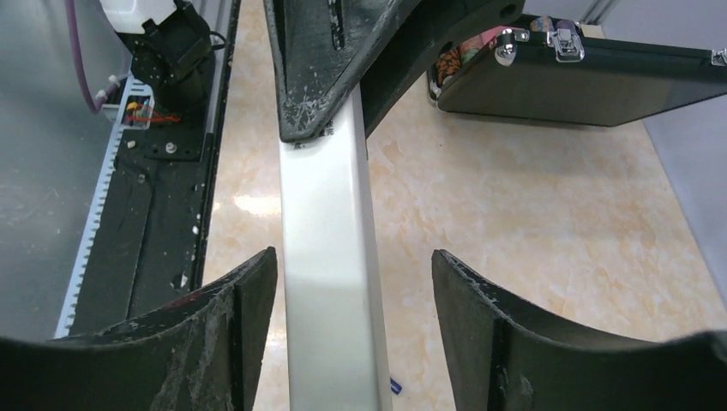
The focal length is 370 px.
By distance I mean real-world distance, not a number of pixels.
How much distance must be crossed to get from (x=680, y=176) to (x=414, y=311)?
0.513m

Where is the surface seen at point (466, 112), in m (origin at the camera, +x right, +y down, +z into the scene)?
(0.156, -0.145, 0.560)

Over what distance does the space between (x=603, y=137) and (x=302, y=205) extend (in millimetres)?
663

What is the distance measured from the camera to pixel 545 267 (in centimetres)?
50.3

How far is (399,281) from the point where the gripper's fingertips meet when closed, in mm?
328

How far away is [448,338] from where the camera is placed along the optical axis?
4.83 inches

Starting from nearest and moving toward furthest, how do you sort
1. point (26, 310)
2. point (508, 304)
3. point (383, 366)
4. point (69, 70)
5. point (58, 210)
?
point (508, 304)
point (383, 366)
point (26, 310)
point (58, 210)
point (69, 70)

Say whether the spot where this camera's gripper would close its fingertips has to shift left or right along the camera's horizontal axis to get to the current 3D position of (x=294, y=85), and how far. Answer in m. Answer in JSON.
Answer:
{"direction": "left", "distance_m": 0.020}

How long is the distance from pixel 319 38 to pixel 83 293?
430 mm

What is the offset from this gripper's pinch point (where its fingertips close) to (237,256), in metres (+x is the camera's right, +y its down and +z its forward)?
(-0.150, 0.039, 0.302)

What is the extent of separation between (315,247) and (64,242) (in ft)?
1.476

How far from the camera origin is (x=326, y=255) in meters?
0.118

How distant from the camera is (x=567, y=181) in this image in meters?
0.569

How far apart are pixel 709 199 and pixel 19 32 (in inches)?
41.62

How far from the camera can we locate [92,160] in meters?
0.470

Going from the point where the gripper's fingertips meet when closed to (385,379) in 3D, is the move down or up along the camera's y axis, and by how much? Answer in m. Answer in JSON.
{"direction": "down", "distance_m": 0.034}

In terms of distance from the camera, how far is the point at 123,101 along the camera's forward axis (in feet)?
1.688

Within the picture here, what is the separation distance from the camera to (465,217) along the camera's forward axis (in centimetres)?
51.8

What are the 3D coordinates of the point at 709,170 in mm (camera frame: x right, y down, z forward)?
(529, -57, 561)

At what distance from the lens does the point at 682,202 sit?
586 mm

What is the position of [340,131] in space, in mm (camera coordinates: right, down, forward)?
(-8, -26, 128)

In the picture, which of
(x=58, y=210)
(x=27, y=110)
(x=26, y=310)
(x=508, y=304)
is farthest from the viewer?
(x=27, y=110)

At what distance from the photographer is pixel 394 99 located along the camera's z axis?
15.6cm

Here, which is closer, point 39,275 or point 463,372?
point 463,372

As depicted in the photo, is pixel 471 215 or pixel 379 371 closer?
pixel 379 371

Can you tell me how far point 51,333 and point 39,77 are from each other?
1.177 ft

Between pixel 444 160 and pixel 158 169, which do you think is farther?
pixel 444 160
